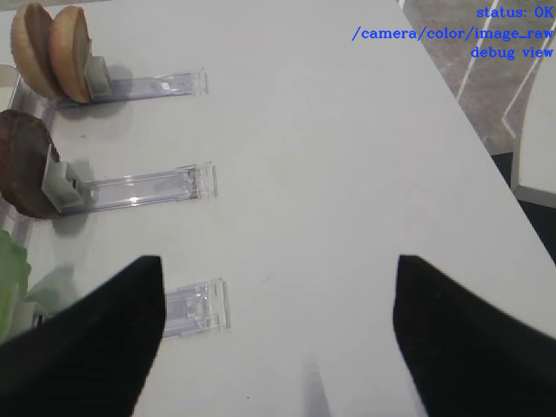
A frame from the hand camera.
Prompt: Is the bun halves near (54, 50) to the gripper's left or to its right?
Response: left

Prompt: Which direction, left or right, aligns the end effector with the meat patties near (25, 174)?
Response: left

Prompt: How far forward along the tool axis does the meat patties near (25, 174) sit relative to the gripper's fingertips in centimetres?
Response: 20.8 centimetres

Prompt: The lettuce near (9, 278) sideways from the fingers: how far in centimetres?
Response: 17.3 centimetres left

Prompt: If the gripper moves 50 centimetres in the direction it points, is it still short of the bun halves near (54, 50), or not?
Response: no

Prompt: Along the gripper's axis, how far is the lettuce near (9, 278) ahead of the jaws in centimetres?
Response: 13.3 centimetres

